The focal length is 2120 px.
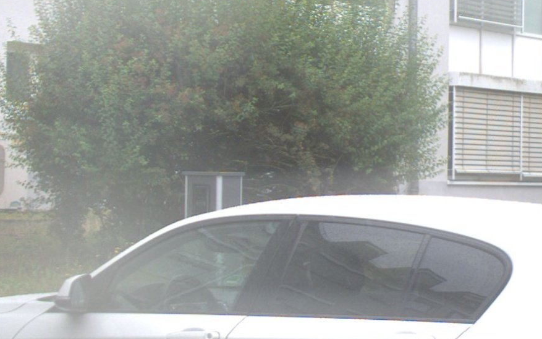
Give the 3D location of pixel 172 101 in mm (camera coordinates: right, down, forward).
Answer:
(-700, -481, 15193)

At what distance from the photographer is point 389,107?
52.7 feet

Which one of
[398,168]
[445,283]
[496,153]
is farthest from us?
[496,153]

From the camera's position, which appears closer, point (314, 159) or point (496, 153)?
point (314, 159)

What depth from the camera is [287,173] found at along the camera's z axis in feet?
52.9

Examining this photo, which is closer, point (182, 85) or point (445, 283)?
point (445, 283)

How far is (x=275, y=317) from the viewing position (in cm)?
804

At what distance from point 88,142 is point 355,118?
200cm

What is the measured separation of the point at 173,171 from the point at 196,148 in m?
0.24

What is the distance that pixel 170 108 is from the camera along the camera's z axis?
15.2 meters

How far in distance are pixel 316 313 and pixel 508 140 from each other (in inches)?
854

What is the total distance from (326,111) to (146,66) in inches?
54.8

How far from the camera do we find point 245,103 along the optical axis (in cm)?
1583

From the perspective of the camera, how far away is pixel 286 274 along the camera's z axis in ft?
25.8

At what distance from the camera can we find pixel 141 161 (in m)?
15.2

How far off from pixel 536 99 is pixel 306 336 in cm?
2254

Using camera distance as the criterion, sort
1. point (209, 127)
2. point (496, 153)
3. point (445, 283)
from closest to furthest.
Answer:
point (445, 283), point (209, 127), point (496, 153)

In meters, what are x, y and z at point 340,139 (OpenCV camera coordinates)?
(0.52, -0.22, 15.93)

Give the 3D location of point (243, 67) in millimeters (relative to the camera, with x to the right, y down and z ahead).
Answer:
(-197, -735, 15447)

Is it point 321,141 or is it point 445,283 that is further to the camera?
point 321,141

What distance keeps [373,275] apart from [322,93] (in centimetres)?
801

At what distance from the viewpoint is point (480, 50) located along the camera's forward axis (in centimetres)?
2887

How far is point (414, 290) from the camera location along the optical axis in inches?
302
